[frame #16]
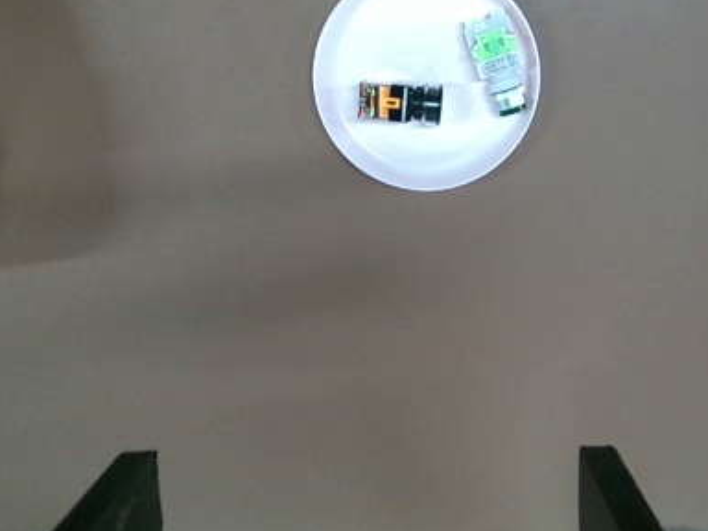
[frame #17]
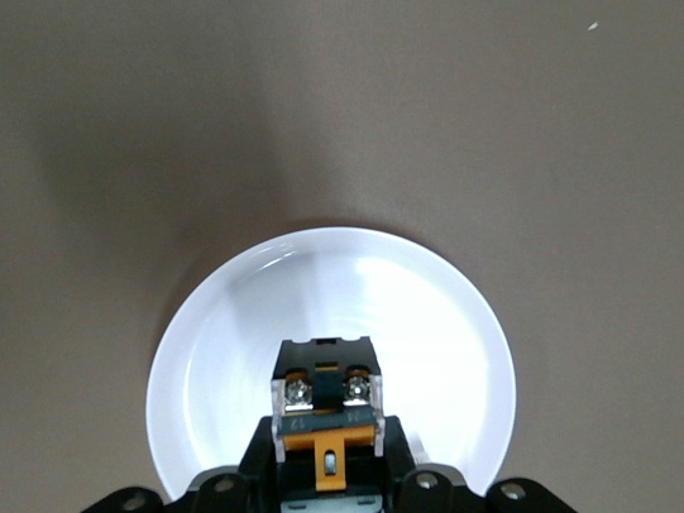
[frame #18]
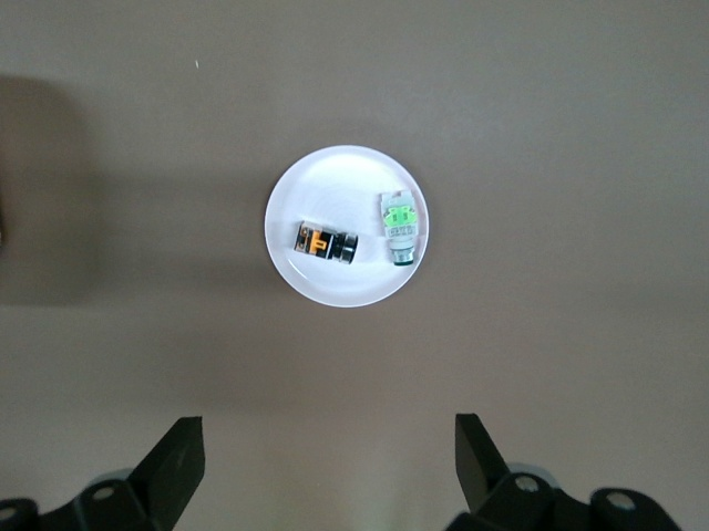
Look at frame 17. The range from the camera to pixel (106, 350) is 25 cm.
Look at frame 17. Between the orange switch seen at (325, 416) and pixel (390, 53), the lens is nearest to the orange switch seen at (325, 416).
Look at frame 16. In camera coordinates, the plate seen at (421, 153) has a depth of 59 cm.
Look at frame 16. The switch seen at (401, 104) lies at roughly 56 cm from the camera.
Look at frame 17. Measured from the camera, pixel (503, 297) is 26 cm away.
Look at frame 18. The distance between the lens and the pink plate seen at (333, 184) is 48 cm.
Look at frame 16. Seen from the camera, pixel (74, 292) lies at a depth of 68 cm.
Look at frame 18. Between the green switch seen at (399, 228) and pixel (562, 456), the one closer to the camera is the green switch seen at (399, 228).
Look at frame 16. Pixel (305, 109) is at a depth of 60 cm.
